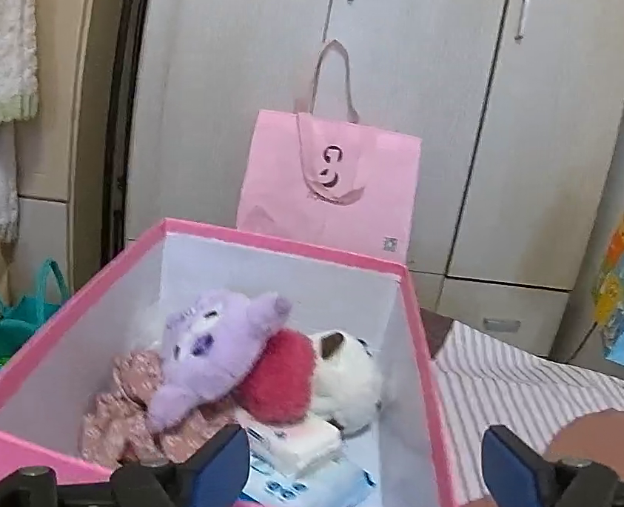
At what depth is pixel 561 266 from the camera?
4.053 ft

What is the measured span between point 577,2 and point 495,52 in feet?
0.779

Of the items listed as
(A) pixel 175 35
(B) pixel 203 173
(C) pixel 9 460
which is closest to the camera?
(C) pixel 9 460

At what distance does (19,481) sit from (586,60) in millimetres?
1267

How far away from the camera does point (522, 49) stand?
3.450 feet

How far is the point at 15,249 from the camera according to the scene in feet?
4.076

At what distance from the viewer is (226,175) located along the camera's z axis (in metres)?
1.103

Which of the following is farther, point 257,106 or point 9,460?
point 257,106

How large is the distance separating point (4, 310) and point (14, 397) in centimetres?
98.0

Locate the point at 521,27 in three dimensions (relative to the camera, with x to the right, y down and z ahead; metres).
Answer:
(0.426, -0.484, 1.034)

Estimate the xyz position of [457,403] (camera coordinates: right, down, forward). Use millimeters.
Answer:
(126, 130, 458)

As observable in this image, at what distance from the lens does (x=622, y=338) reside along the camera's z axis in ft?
2.748

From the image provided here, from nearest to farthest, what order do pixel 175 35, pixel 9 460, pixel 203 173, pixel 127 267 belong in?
pixel 9 460
pixel 127 267
pixel 175 35
pixel 203 173

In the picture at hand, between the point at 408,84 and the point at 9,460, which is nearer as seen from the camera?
the point at 9,460

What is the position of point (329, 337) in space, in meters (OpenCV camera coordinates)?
(0.012, 0.057, 0.374)

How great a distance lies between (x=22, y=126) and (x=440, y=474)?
1239 millimetres

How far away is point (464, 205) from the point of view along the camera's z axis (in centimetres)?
116.4

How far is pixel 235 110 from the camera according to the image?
3.477ft

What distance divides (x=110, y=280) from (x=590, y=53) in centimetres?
112.7

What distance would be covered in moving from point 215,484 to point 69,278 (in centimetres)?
129.1

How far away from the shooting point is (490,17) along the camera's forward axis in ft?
3.362

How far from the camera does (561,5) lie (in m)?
1.019
